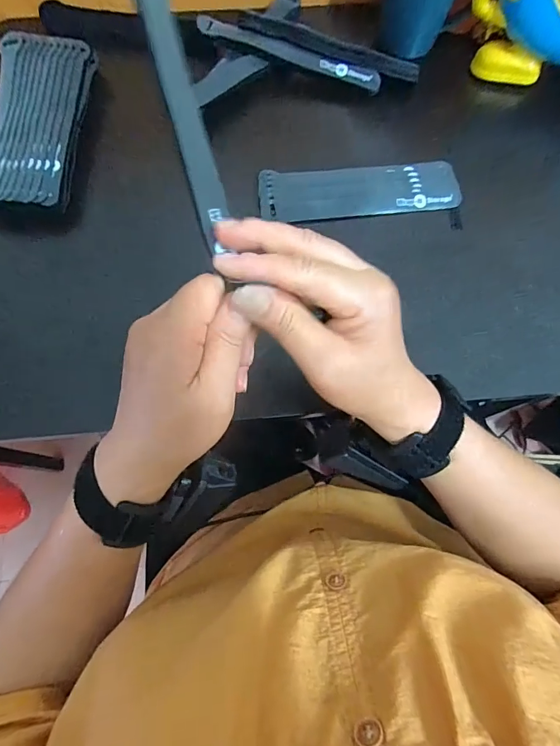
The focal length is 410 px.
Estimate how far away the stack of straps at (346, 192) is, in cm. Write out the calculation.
Opposite edges: (258, 199), (460, 189)
Physical size ≈ 20.9 cm
Size in pixels = √((460 - 258)² + (199 - 189)²) = 202 px
Depth = focal length · physical size / size in pixels = 410 · 20.9 / 202 = 42.4 cm
